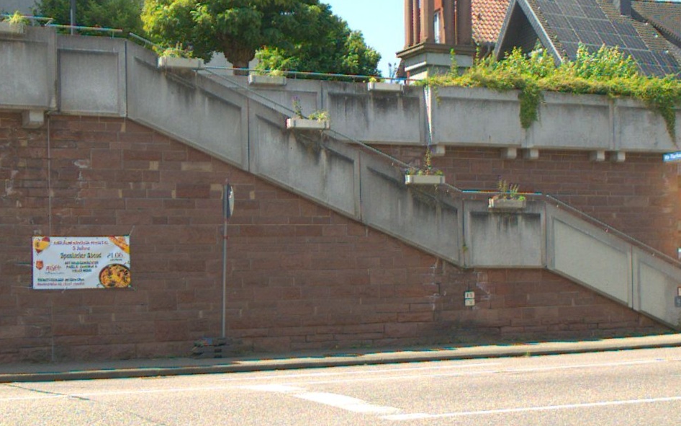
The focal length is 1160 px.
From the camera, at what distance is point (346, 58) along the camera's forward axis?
38.1 meters

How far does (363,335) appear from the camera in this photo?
2224 cm

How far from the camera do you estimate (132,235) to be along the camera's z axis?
20365mm

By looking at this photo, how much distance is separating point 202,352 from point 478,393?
8.09 meters

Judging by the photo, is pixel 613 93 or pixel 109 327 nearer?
pixel 109 327

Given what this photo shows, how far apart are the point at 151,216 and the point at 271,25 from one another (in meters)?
8.50

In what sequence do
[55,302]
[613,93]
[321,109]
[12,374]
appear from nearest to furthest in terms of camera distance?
[12,374] < [55,302] < [321,109] < [613,93]

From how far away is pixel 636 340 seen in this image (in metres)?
23.0

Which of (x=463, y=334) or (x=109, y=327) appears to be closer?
(x=109, y=327)

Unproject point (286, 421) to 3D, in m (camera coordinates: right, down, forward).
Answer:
(-0.50, 1.86, 10.81)

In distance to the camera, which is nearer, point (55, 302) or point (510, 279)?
point (55, 302)

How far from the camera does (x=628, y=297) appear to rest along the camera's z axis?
24.9 meters

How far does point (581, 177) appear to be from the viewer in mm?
28114

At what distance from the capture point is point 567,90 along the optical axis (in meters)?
27.6

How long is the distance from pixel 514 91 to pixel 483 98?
2.88ft

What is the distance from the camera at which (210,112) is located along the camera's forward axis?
20.9 meters

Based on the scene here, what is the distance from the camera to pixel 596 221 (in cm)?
2828

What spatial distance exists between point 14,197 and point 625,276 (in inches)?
507

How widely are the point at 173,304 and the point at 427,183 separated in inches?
221

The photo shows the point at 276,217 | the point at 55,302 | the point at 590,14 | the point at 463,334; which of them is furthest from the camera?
the point at 590,14

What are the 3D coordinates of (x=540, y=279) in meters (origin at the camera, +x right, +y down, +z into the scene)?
(4.12, 1.31, 24.16)

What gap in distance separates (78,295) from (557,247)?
10013 mm

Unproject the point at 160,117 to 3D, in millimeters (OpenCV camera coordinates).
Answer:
(-3189, -1602, 20501)
